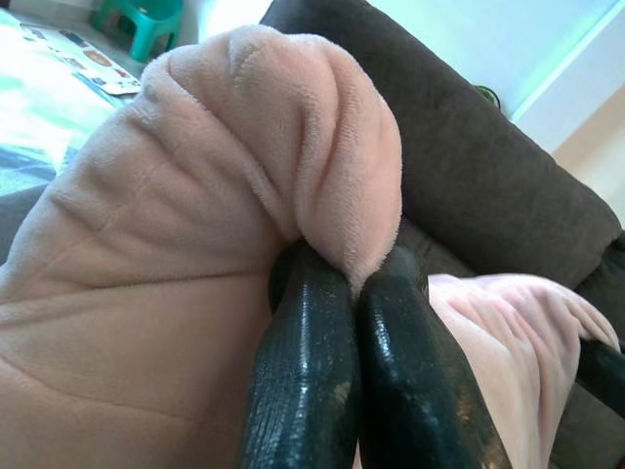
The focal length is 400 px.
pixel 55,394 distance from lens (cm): 9
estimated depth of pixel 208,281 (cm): 10
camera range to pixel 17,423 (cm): 8
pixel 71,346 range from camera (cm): 9
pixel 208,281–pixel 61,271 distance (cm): 3
